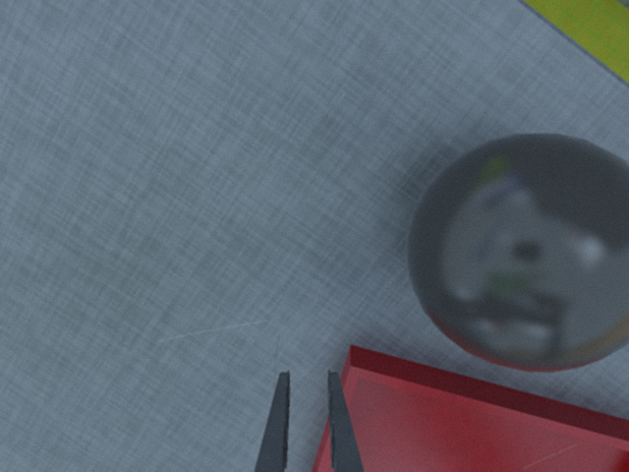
the camera and the ball at (526, 252) less than 7 centimeters apart? (Y/N)

N

So is point (29, 405) further from the camera than 8.1 centimeters, would you say? (Y/N)

Y

Seen from the camera, which is farther off, point (249, 435) or point (128, 63)?

That would be point (249, 435).

Order point (479, 379) and point (380, 66) by distance to the camera: which is closest?

Point (380, 66) sits closer.

